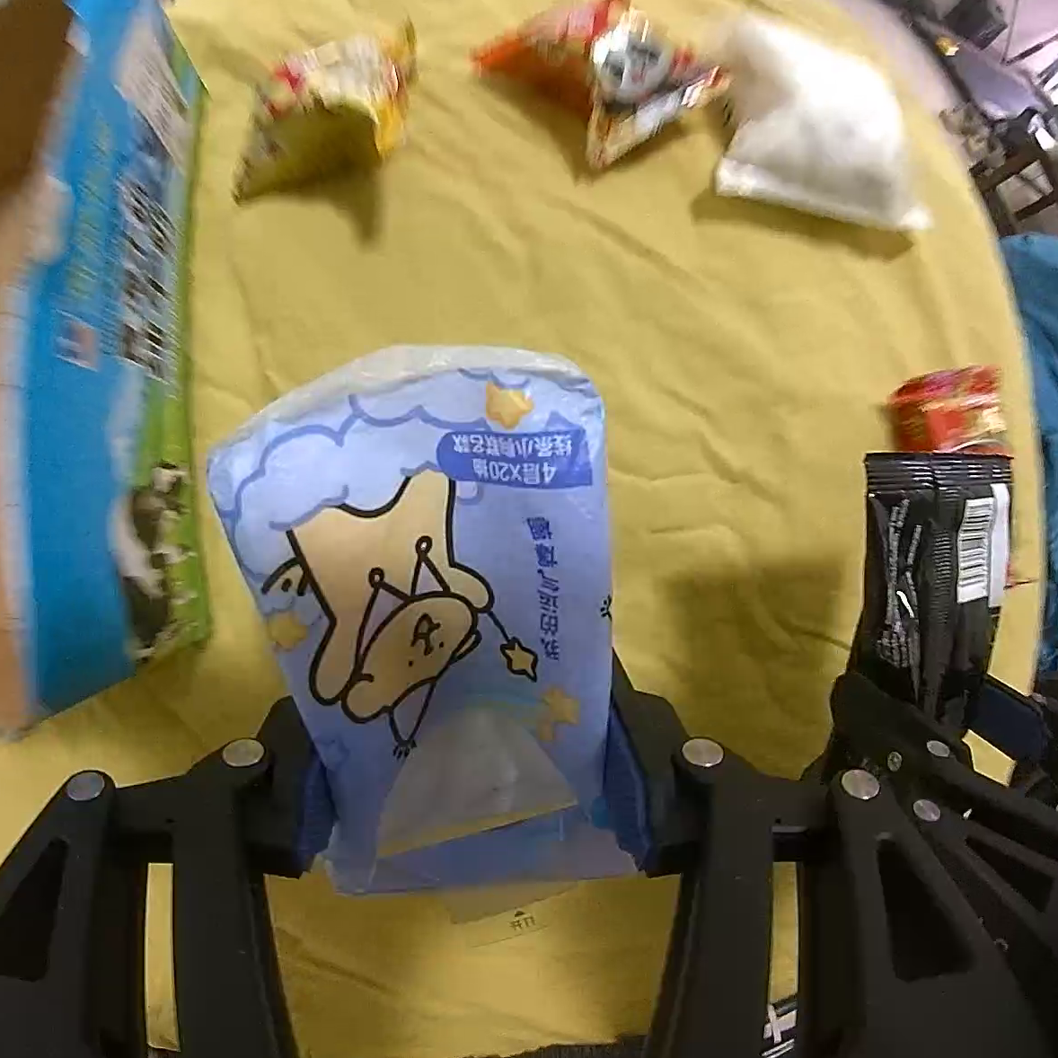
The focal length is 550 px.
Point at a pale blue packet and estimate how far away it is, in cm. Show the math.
Position in the image: (417, 510)
Edges: (265, 627), (610, 604)
Span in the image = √((610 − 265)² + (627 − 604)²) = 346 px
True span ≈ 5.2 cm
Depth = focal length × true span / span in the image = 550 × 5.2 / 346 = 8.3 cm
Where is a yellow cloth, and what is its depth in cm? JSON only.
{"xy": [741, 336], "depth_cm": 21.6}
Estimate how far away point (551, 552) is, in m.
0.078
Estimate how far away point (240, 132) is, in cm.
21.0
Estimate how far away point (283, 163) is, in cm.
19.9
